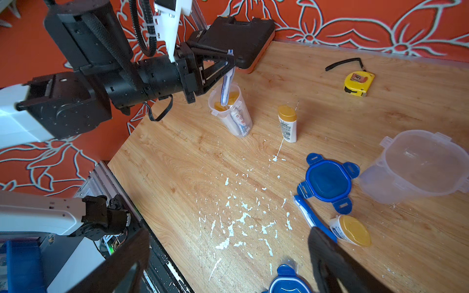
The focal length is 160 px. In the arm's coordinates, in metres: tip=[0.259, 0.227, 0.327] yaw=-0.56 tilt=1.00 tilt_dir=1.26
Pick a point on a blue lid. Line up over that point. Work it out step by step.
Blue lid: pixel (329, 176)
Going straight down, the gripper lands at: (281, 237)
Gap right in the picture ≈ 0.117 m
Gap up in the picture ≈ 0.111 m
Picture right, in the arm's axes = (cos(yaw), sin(yaw)) = (cos(-0.56), sin(-0.56)) = (0.847, -0.531)
Picture up, in the arm's axes = (-sin(yaw), cos(yaw)) = (0.531, 0.847)
Move = gap right × picture right + gap up × picture up = 0.117 × (0.847, -0.531) + 0.111 × (0.531, 0.847) = (0.158, 0.032) m
Goal = tip + move = (0.259, 0.227) + (0.158, 0.032) = (0.417, 0.259) m
Length of the move = √(0.158² + 0.032²) = 0.161 m
Lined up already (within 0.02 m)? 0.161 ≥ 0.02, so no
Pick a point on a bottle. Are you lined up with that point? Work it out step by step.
Bottle: pixel (287, 115)
Going straight down, the gripper lands at: (281, 237)
Gap right in the picture ≈ 0.049 m
Gap up in the picture ≈ 0.201 m
Picture right, in the arm's axes = (cos(yaw), sin(yaw)) = (cos(-0.56), sin(-0.56)) = (0.847, -0.531)
Picture up, in the arm's axes = (-sin(yaw), cos(yaw)) = (0.531, 0.847)
Move = gap right × picture right + gap up × picture up = 0.049 × (0.847, -0.531) + 0.201 × (0.531, 0.847) = (0.148, 0.144) m
Goal = tip + move = (0.259, 0.227) + (0.148, 0.144) = (0.407, 0.371) m
Length of the move = √(0.148² + 0.144²) = 0.206 m
Lined up (within 0.02 m)? 0.206 ≥ 0.02, so no
